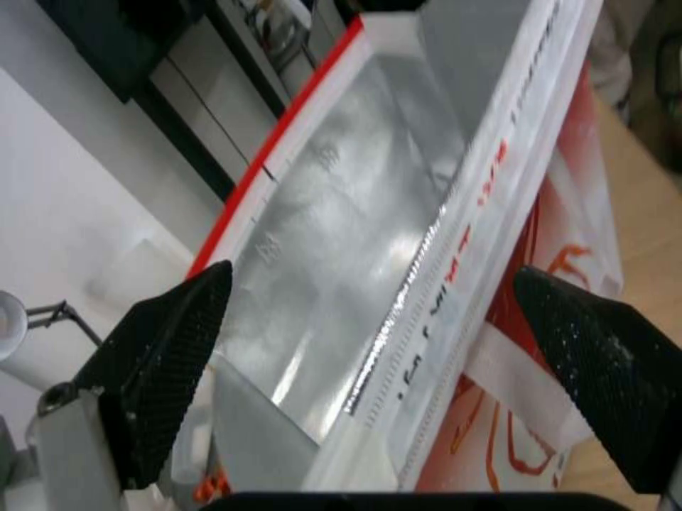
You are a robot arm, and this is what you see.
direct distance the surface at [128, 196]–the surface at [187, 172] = 182 mm
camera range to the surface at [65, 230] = 852 mm
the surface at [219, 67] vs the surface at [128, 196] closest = the surface at [128, 196]
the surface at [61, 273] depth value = 937 mm
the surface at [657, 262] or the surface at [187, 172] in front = the surface at [657, 262]
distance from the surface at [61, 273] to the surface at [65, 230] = 143 mm
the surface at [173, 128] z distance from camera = 859 mm
